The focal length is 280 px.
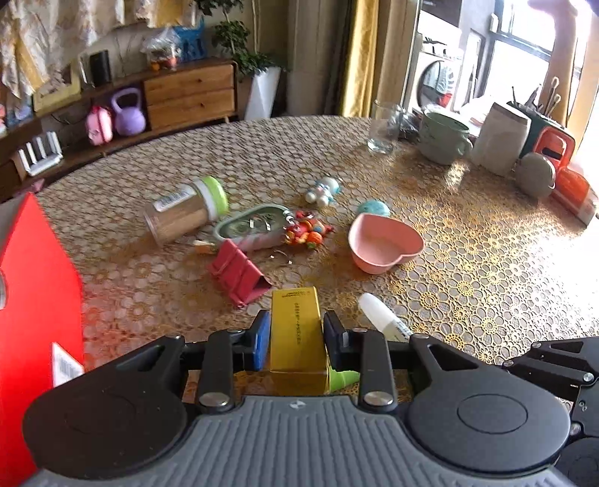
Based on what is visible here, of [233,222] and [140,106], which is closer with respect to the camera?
[233,222]

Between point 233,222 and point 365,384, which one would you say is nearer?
point 365,384

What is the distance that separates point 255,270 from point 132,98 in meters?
1.501

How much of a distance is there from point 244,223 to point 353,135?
0.320 m

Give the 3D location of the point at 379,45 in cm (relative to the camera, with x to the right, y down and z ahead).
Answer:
(48.6, -120.1, 128.7)

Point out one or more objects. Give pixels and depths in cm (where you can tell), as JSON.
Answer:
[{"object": "tin", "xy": [251, 227], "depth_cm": 26.0}, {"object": "glass", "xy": [386, 127]}, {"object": "pink clip", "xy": [240, 275], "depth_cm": 21.3}, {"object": "pink heart-shaped bowl", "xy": [384, 244], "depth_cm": 26.8}, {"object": "small yellow box", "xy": [296, 330], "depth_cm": 12.9}, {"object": "red box", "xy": [34, 300]}]

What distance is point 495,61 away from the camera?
1779 mm

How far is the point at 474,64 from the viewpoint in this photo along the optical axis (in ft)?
5.998

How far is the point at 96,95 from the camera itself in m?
0.998

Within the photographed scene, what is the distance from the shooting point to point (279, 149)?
413 mm

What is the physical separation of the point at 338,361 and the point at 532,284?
30.1cm

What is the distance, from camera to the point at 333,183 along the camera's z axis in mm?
315

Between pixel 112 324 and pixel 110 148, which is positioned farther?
pixel 110 148

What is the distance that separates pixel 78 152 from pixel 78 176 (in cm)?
124.9

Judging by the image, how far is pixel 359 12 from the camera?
110.0cm

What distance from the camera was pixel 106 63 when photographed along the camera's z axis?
104.7 cm

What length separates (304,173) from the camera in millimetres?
363

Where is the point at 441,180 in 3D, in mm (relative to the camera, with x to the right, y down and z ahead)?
(225, -108, 388)
